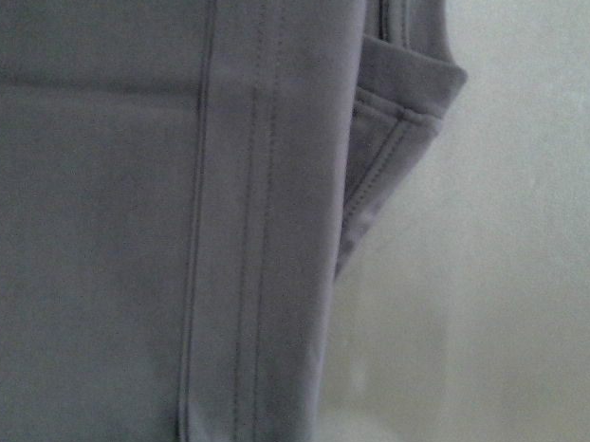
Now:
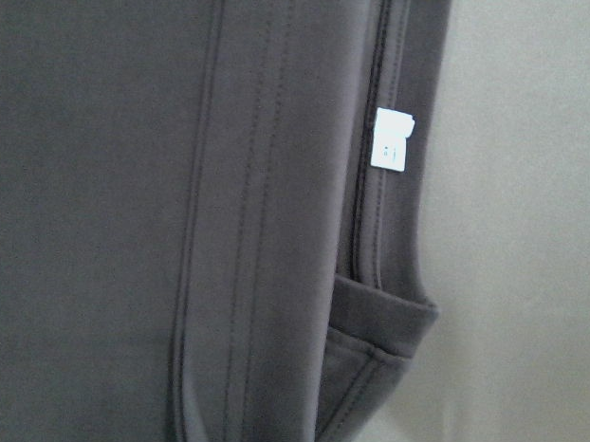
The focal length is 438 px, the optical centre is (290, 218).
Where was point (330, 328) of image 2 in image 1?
[360, 87]
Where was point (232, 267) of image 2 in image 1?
[262, 16]
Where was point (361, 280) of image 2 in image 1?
[390, 41]
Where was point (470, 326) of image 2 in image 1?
[495, 100]
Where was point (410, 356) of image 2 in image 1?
[440, 116]
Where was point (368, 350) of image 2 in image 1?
[398, 111]
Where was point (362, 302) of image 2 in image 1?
[392, 60]
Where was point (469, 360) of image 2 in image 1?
[495, 135]
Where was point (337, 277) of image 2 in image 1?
[366, 35]
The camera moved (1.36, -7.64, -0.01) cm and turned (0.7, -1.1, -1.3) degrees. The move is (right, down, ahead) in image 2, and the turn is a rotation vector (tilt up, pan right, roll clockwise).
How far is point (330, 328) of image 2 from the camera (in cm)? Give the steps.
In image 1: (360, 87)
Lens distortion: small
Corrected for the turn = (360, 87) rotated by (-0.7, 1.1, 1.3) degrees = (371, 94)
Parallax in y = 94 - 328 = -234 px
Pixels from centre = 94 - 218 = -124 px
Depth = (focal length × move down - pixels from centre × move ahead) / parallax = (438 × (-7.64) - (-124) × (-0.01)) / (-234) = (-3346.32 - 1.24) / (-234) = -3347.56 / (-234) = 14.3 cm
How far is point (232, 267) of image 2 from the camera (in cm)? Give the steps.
In image 1: (262, 16)
Lens distortion: small
Corrected for the turn = (262, 16) rotated by (-0.7, 1.1, 1.3) degrees = (275, 22)
Parallax in y = 22 - 267 = -245 px
Pixels from centre = 22 - 218 = -196 px
Depth = (focal length × move down - pixels from centre × move ahead) / parallax = (438 × (-7.64) - (-196) × (-0.01)) / (-245) = (-3346.32 - 1.96) / (-245) = -3348.28 / (-245) = 13.7 cm
